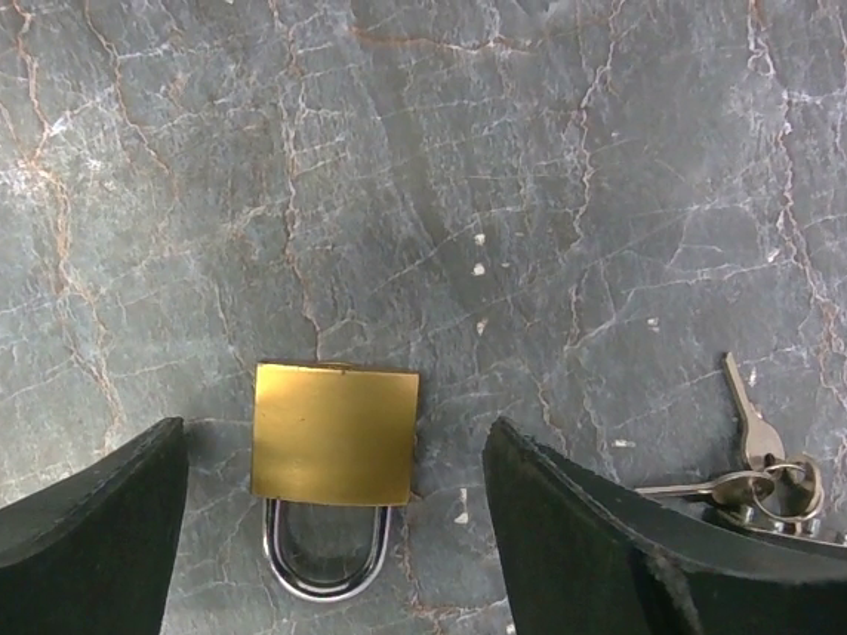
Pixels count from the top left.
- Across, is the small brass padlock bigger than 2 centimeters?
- yes
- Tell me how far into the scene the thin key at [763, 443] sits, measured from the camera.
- approx. 15.5 centimeters
